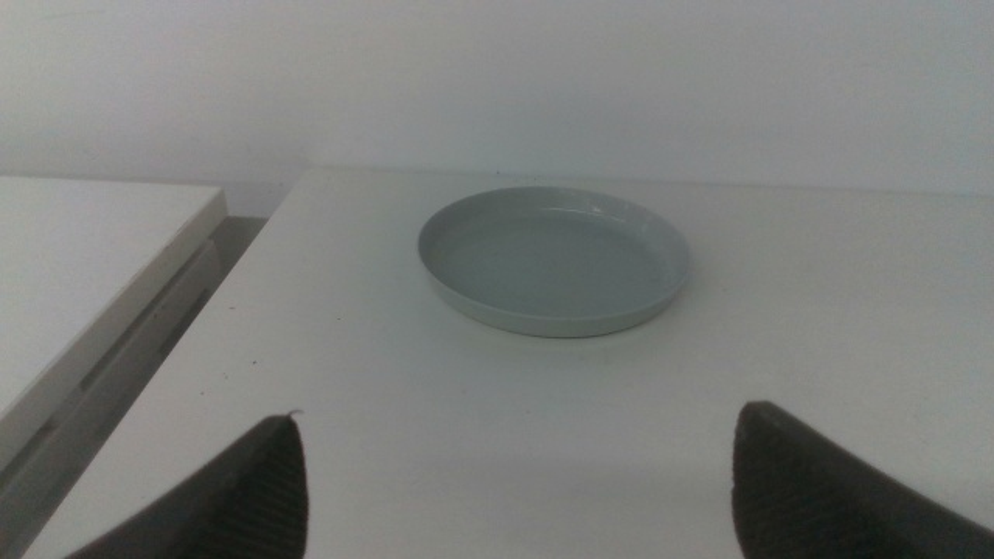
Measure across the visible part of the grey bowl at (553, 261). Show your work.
Real span ≈ 17.6 cm
Opposite edges: (423, 261), (688, 261)
Span in pixels = 688 − 423 = 265 px
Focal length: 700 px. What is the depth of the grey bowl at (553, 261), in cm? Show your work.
Distance from the camera = focal length × real span ÷ span in pixels = 700 × 17.6 ÷ 265 = 46.5 cm
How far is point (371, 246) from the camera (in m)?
0.501
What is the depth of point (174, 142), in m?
0.617
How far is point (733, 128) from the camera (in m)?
0.588
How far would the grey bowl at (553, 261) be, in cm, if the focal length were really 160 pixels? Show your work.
Distance from the camera = focal length × real span ÷ span in pixels = 160 × 17.6 ÷ 265 = 10.6 cm
